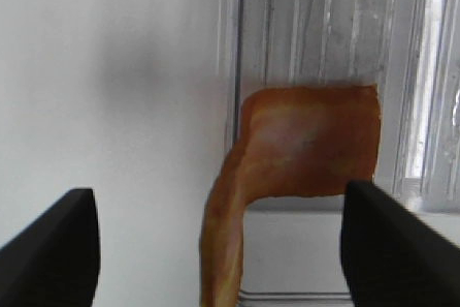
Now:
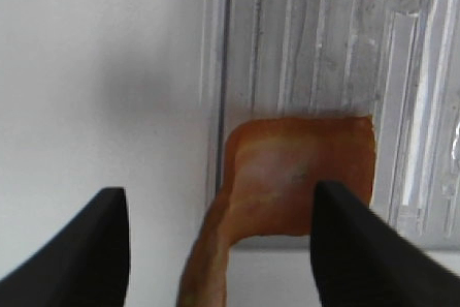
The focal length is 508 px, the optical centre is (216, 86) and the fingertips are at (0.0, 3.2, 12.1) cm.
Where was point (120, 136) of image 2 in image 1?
[143, 107]
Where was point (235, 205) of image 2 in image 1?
[250, 168]
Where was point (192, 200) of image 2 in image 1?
[210, 160]
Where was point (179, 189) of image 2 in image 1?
[198, 153]
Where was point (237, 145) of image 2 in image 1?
[252, 112]
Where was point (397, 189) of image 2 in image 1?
[401, 154]
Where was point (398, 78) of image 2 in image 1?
[401, 49]
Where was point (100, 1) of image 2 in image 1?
out of view
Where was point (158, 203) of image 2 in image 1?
[178, 166]
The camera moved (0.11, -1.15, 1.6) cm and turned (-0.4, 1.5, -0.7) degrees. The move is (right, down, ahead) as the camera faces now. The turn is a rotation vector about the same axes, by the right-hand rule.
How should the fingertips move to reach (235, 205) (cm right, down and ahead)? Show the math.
Match in image 1: (250, 168)
Lens distortion: small
With the camera's turn undone = (250, 168) rotated by (0.4, -1.5, 0.7) degrees = (236, 165)
Disparity in y = 165 − 205 = -40 px
Pixels from centre = 165 − 86 = 79 px
Depth = (focal length × move down − pixels from centre × move ahead) ÷ disparity = (508 × (-1.15) − 79 × 1.6) ÷ (-40) = (-584.2 − 126.4) ÷ (-40) = -710.6 ÷ (-40) = 17.8 cm
Right of the camera = (x − centre x) × depth ÷ focal length = (235 − 216) × 17.8 ÷ 508 = 0.7 cm
Down from the camera = (y − centre y) × depth ÷ focal length = (205 − 86) × 17.8 ÷ 508 = 4.2 cm
From the fingertips = (right, down, depth) − fingertips = (0.7, 4.2, 17.8) − (0.0, 3.2, 12.1) = (0.7, 1.0, 5.7) cm
Between the fingers? no
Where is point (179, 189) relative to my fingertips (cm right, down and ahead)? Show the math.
Match in image 1: (198, 153)
Lens distortion: small
With the camera's turn undone = (198, 153) rotated by (0.4, -1.5, 0.7) degrees = (184, 149)
Disparity in y = 149 − 189 = -40 px
Pixels from centre = 149 − 86 = 63 px
Depth = (focal length × move down − pixels from centre × move ahead) ÷ disparity = (508 × (-1.15) − 63 × 1.6) ÷ (-40) = (-584.2 − 100.8) ÷ (-40) = -685 ÷ (-40) = 17.1 cm
Right of the camera = (x − centre x) × depth ÷ focal length = (179 − 216) × 17.1 ÷ 508 = -1.2 cm
Down from the camera = (y − centre y) × depth ÷ focal length = (189 − 86) × 17.1 ÷ 508 = 3.5 cm
From the fingertips = (right, down, depth) − fingertips = (-1.2, 3.5, 17.1) − (0.0, 3.2, 12.1) = (-1.2, 0.3, 5.0) cm
Between the fingers? no
